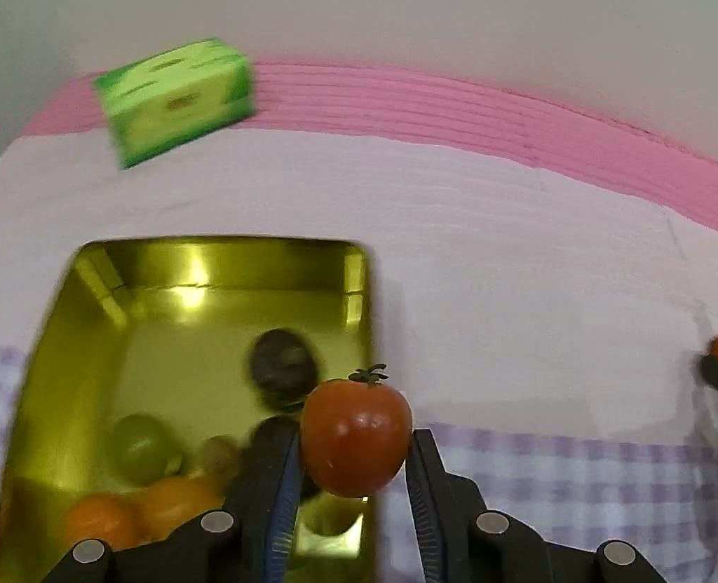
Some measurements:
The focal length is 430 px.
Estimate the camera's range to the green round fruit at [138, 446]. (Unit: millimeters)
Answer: 170 millimeters.
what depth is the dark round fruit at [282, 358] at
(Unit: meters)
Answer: 0.207 meters.
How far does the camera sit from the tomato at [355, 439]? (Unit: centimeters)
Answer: 10.7 centimeters.
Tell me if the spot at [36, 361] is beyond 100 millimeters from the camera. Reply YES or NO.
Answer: YES.
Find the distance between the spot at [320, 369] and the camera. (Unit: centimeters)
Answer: 21.7 centimeters.
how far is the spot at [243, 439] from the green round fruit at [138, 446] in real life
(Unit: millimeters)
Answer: 56 millimeters.
